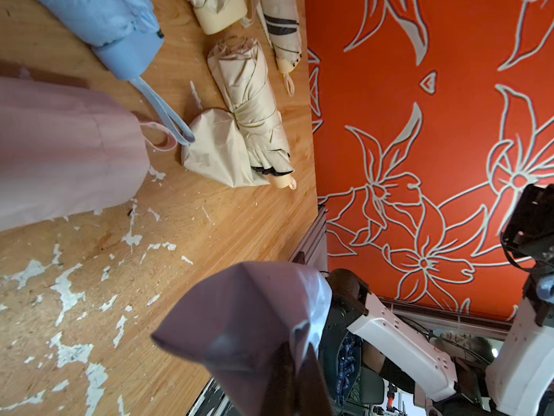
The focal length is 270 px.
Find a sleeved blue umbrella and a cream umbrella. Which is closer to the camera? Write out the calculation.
Sleeved blue umbrella: at (103, 6), depth ≈ 15.3 cm
Cream umbrella: at (238, 63), depth ≈ 26.4 cm
Depths: 15.3 < 26.4
Closer to the camera: sleeved blue umbrella
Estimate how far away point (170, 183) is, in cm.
25.1
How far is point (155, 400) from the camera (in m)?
0.25
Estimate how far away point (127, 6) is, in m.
0.16
